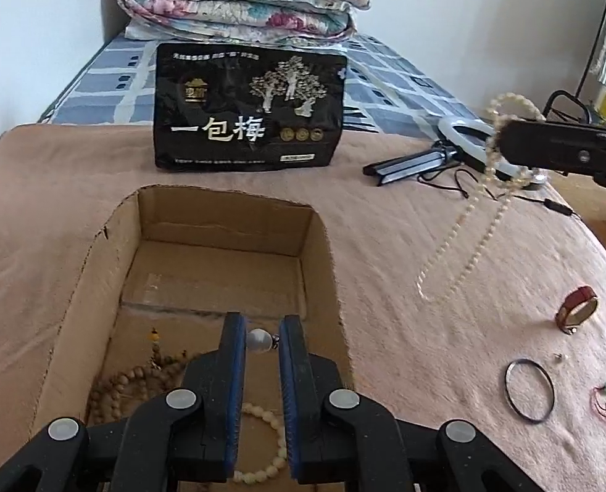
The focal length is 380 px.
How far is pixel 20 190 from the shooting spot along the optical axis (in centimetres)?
34.3

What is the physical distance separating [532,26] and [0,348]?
237.2 centimetres

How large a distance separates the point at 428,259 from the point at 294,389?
1.148ft

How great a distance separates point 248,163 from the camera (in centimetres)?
45.3

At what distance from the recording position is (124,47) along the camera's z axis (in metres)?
0.839

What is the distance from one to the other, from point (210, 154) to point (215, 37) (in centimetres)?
71.9

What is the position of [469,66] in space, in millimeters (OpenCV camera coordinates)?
(887, -904, 1679)

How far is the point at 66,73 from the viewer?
616 millimetres

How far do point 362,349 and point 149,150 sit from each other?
0.349 m

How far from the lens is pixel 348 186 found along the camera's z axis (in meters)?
0.481

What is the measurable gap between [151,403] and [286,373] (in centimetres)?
3.5

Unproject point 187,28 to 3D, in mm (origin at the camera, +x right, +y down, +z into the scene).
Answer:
(-306, -606, 896)

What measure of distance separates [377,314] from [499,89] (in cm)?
202.8

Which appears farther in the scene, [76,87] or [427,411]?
[76,87]

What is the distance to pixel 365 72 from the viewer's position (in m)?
0.947

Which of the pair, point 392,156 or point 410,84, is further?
point 410,84

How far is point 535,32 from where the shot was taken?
5.146 ft

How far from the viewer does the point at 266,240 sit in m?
0.347

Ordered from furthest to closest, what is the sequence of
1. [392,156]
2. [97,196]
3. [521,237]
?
[392,156]
[521,237]
[97,196]

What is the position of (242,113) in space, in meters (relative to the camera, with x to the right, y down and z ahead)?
(-0.067, -0.153, 0.416)

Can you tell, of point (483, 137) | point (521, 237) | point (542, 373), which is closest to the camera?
point (542, 373)

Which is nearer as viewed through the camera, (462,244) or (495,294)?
(495,294)

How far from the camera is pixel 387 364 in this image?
29.7 centimetres
